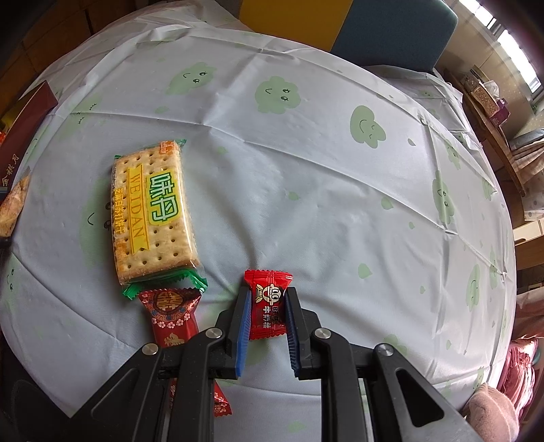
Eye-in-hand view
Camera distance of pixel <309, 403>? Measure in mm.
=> 108 millimeters
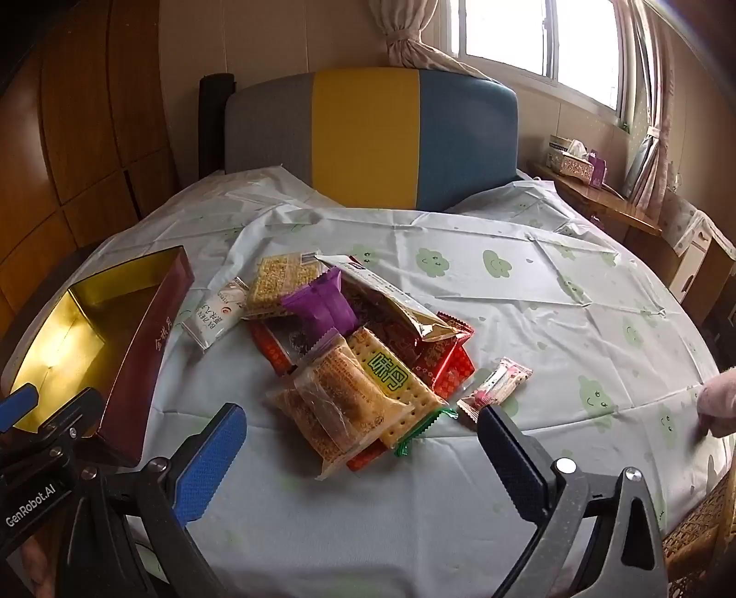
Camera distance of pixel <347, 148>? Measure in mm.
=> 855 millimeters
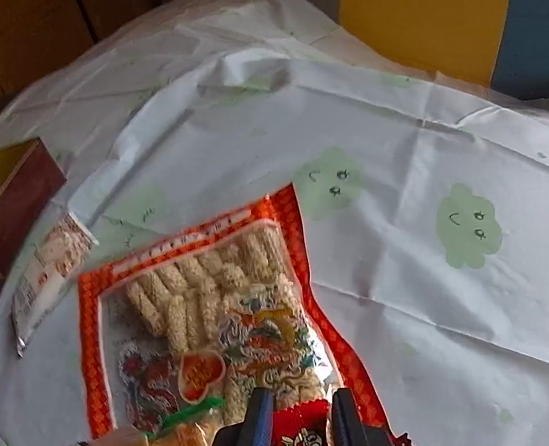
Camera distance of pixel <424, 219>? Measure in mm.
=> 199 millimeters
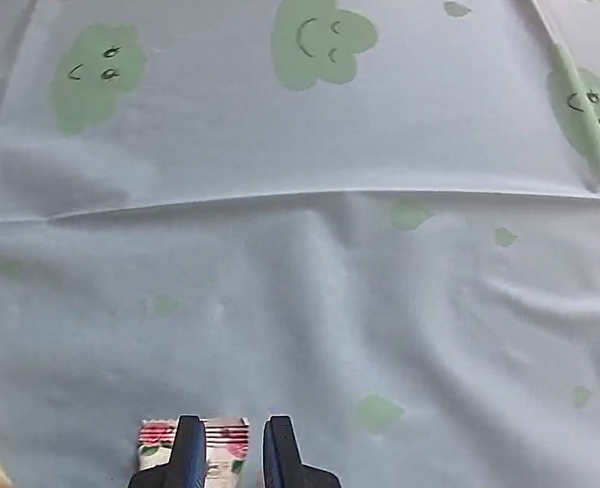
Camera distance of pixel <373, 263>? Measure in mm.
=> 152 millimeters
